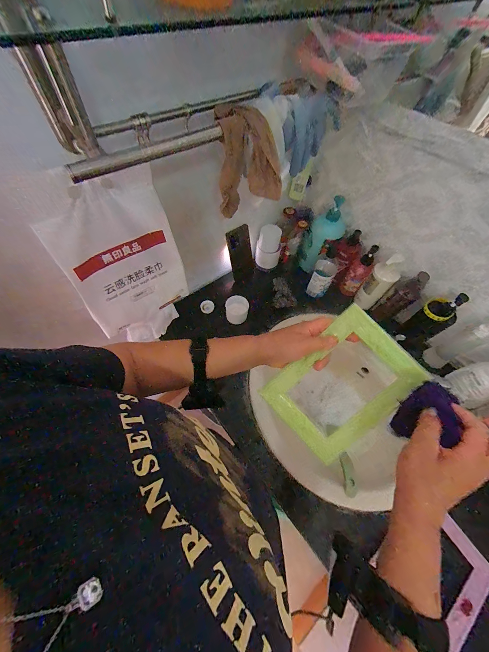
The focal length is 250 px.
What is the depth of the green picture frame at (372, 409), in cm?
38.7
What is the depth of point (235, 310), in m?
0.68
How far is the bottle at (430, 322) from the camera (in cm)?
64.1
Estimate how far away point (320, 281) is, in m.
0.71
